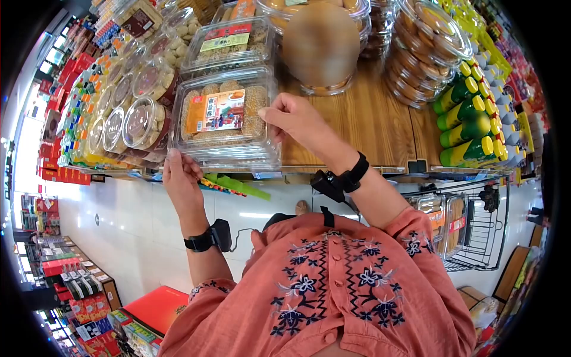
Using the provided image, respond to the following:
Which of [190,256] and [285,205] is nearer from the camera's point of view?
[190,256]

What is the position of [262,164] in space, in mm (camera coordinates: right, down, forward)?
(-38, -36, 532)

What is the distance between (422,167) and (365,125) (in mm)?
265

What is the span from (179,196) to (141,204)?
1.730m

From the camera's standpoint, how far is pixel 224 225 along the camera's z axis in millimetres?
350

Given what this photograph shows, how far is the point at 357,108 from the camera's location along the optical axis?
0.535m

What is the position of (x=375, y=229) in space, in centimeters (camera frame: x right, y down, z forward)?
(17.9, 9.4, 28.2)

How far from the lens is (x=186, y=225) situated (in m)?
0.320

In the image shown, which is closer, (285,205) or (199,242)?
(199,242)

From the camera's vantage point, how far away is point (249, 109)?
309 mm

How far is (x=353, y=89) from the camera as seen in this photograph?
54.1 cm

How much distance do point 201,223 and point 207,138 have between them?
0.165m

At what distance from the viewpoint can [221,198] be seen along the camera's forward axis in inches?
57.26

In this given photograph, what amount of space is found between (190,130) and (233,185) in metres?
0.485

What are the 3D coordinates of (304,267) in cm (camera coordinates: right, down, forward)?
(3.9, 12.0, 21.9)

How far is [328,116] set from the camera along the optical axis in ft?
1.803

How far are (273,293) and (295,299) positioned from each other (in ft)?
0.098

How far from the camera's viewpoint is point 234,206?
1.452m

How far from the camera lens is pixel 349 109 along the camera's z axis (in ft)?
1.770

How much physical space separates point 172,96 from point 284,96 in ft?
0.901
